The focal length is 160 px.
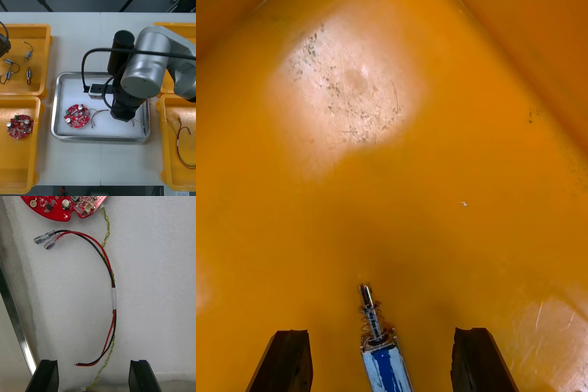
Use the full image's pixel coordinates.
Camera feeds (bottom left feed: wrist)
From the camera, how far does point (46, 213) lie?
0.138 meters

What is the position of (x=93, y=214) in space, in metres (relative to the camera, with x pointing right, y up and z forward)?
(-0.004, 0.074, 0.147)

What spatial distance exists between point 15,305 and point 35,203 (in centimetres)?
10.0

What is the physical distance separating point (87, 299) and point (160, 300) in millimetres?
77

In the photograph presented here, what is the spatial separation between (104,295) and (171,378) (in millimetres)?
133

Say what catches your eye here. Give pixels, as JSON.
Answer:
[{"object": "thin twisted yellow cable", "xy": [106, 233]}]

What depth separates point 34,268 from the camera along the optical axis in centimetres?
17.1

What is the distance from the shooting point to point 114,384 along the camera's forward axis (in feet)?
0.689

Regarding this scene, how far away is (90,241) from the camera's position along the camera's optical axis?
0.509 feet

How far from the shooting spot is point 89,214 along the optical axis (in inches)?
5.48

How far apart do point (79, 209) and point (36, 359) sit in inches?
6.74

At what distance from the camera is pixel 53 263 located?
0.167 metres

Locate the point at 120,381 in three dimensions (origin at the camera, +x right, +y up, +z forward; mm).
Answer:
(28, -110, 209)

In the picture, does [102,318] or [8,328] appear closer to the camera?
[102,318]

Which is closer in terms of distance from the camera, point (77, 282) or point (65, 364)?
point (77, 282)

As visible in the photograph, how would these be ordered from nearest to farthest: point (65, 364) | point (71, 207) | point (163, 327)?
point (71, 207) → point (163, 327) → point (65, 364)

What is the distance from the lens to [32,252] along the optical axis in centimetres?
16.5

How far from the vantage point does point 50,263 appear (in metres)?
0.167
